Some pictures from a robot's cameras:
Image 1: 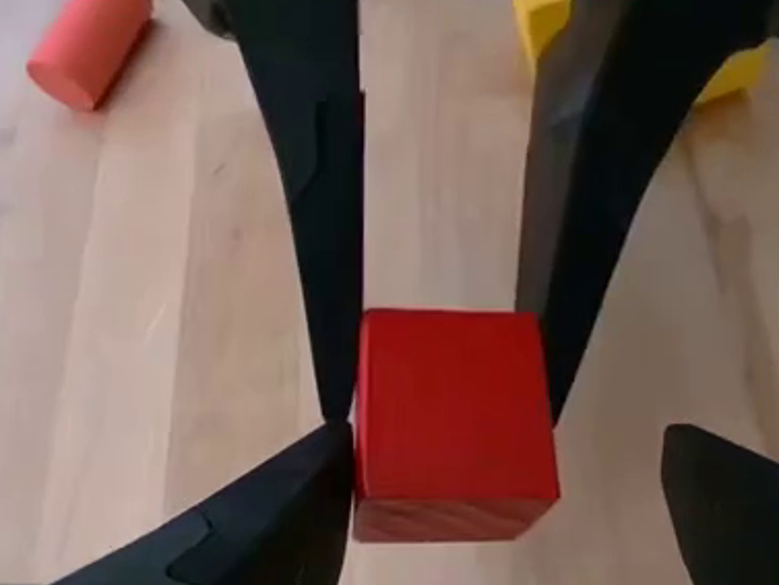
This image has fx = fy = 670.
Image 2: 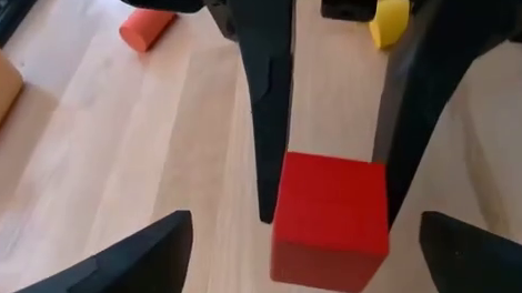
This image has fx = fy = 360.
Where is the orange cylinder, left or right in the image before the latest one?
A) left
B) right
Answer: A
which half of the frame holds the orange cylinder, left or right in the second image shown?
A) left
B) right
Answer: A
